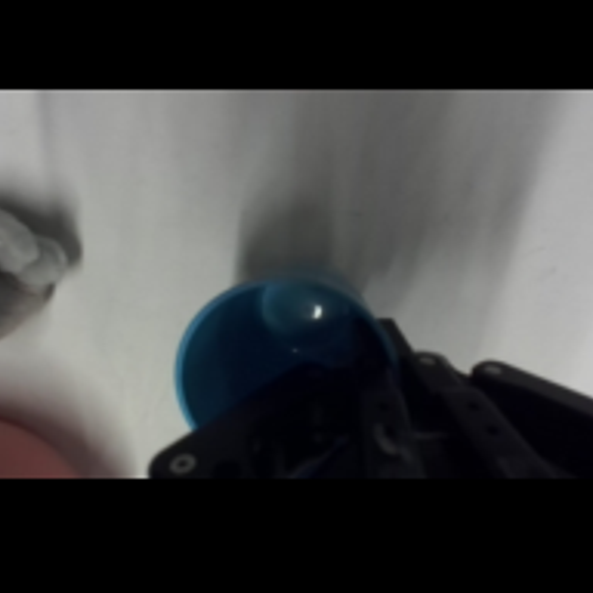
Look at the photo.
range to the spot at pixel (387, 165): 190 millimeters
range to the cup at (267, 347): 191 millimeters
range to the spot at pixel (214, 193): 195 millimeters
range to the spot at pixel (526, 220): 200 millimeters
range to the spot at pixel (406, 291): 212 millimeters
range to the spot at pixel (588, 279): 211 millimeters
